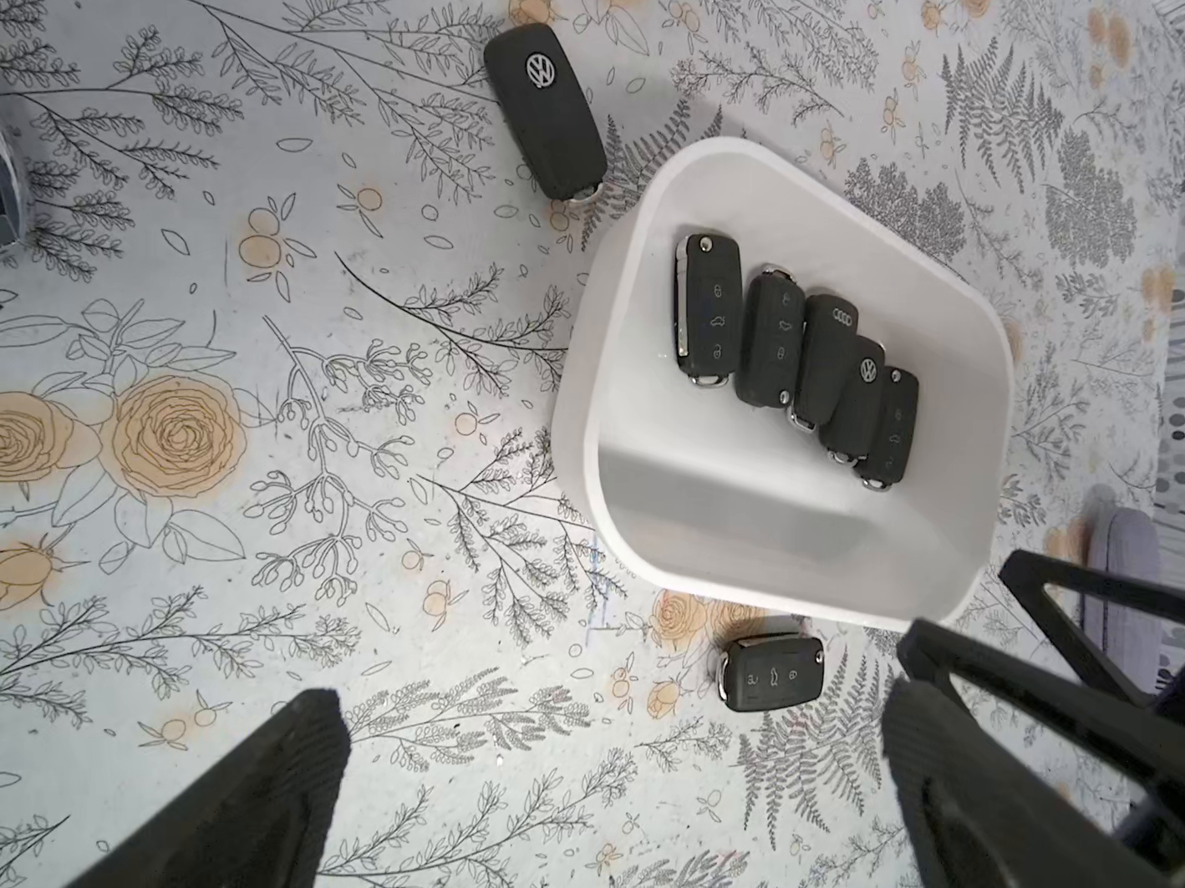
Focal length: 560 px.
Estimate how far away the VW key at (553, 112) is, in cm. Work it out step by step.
Physical size ≈ 3.6 cm
Opposite edges: (511, 130), (587, 99)
Apparent size = √((587 - 511)² + (130 - 99)²) = 82 px
Distance = focal length · physical size / apparent size = 560 · 3.6 / 82 = 24.6 cm
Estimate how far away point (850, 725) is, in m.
0.345
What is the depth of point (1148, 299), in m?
0.528
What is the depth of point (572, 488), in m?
0.216
